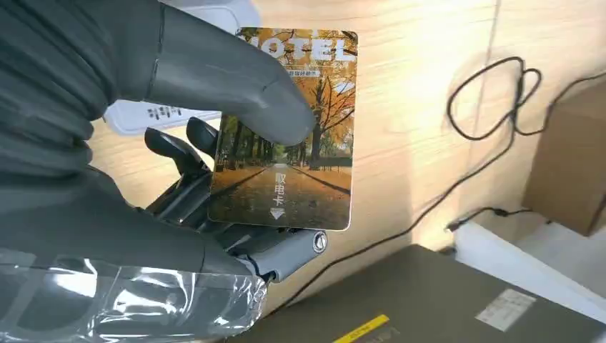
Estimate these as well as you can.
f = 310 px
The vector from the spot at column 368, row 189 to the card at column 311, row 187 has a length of 0.328 metres.
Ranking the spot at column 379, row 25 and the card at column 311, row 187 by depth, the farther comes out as the spot at column 379, row 25.
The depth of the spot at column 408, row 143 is 0.435 metres.
